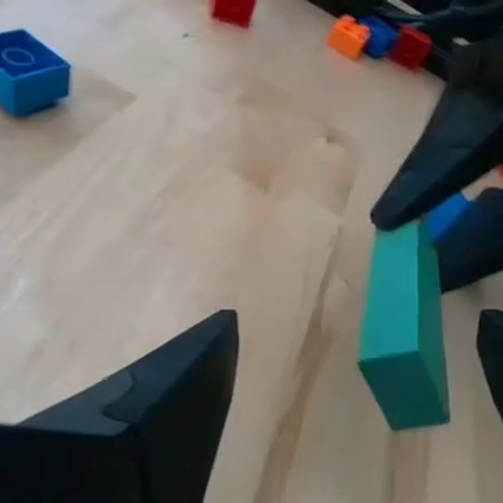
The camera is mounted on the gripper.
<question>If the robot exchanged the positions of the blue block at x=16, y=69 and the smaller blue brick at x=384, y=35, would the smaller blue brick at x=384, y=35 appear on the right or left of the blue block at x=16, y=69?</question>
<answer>Left.</answer>
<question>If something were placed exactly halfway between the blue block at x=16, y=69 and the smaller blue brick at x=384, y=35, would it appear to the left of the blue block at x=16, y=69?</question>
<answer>No.</answer>
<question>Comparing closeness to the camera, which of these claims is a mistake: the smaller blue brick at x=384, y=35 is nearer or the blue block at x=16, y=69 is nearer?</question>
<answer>The smaller blue brick is nearer.</answer>
